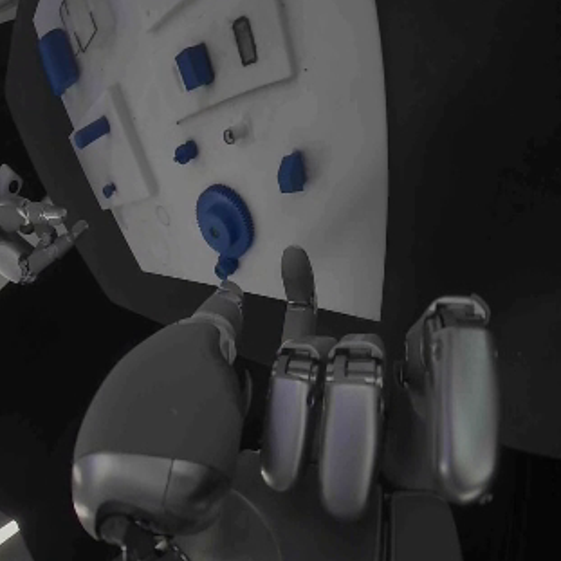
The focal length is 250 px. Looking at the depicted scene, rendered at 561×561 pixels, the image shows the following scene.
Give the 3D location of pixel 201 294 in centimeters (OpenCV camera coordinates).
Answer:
(-11.0, 1.5, 32.5)

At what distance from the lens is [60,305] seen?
95.0 centimetres

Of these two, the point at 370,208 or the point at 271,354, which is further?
the point at 271,354

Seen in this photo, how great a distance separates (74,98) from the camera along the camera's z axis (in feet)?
0.712

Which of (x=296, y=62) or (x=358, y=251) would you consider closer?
(x=296, y=62)

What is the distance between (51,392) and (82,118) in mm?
1260

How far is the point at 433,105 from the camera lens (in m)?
0.111

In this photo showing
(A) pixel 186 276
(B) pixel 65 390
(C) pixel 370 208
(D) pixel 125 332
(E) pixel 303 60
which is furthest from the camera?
(D) pixel 125 332

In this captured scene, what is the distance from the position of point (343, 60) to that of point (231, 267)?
173 millimetres

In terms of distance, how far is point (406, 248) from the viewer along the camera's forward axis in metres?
0.161

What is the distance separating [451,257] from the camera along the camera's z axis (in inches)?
5.76

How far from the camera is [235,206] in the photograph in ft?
0.646

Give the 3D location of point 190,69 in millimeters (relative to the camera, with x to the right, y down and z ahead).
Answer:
(-54, -110, 130)

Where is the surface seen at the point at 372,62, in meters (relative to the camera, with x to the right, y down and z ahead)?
(0.051, -0.095, 0.111)

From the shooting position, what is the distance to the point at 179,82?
0.507 ft

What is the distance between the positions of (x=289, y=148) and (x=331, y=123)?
33 mm

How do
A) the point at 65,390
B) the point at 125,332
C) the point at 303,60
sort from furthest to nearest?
the point at 125,332 → the point at 65,390 → the point at 303,60

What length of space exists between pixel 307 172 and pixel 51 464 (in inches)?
59.57

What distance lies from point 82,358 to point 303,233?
4.595 feet

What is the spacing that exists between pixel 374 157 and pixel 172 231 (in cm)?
22.9

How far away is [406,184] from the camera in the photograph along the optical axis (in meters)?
0.141

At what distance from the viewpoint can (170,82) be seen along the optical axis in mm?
157

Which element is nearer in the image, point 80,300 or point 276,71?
point 276,71
